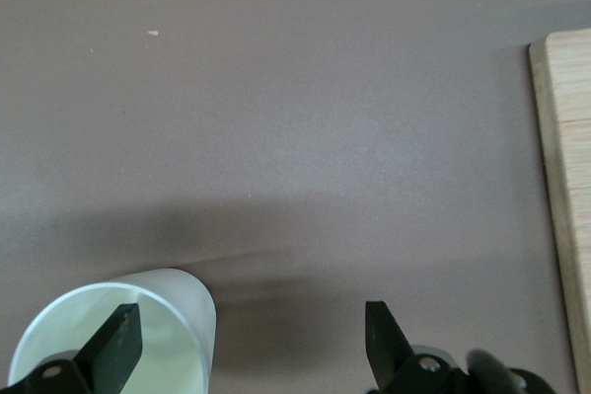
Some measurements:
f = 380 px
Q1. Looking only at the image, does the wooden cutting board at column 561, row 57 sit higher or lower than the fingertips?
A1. Higher.

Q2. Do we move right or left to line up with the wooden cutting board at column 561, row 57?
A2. Right.

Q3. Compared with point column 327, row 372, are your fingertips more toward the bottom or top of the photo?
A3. Top.

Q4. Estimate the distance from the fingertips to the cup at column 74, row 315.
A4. 2.9 inches.

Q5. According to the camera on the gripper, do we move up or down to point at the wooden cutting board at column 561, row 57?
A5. Up.

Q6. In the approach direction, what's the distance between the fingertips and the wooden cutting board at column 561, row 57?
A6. 2.6 inches.

